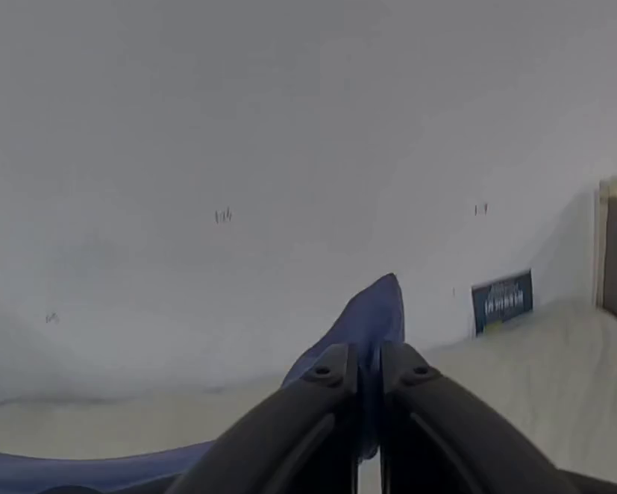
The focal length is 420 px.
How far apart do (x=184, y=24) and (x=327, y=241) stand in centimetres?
59.5

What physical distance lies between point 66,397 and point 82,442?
349 mm

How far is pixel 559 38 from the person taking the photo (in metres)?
0.784

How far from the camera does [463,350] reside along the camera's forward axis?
1.055 m

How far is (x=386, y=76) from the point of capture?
849 mm

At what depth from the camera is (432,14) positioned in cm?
78.6

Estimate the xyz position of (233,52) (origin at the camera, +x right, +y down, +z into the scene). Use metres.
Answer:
(-0.171, -0.410, 0.839)

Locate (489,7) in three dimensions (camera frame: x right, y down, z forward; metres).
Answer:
(0.395, -0.524, 0.769)

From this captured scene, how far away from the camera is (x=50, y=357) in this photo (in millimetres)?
1216

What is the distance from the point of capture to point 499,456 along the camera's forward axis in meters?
0.064

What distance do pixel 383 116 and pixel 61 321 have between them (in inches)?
42.63

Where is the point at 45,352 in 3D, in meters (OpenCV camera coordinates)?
(-0.853, 0.368, 1.208)

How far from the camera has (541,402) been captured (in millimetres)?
777

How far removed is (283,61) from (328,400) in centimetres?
86.9

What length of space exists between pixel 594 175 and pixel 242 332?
3.339 ft

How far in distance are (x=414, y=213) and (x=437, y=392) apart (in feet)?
3.039

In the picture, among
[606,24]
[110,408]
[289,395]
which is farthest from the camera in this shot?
[110,408]

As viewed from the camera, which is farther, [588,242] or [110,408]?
[110,408]

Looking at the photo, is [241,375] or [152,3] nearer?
[152,3]

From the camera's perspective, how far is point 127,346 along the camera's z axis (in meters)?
1.167

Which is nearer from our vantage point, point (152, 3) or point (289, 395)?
point (289, 395)

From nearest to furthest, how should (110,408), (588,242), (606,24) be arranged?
(606,24)
(588,242)
(110,408)

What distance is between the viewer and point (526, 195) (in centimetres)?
94.9
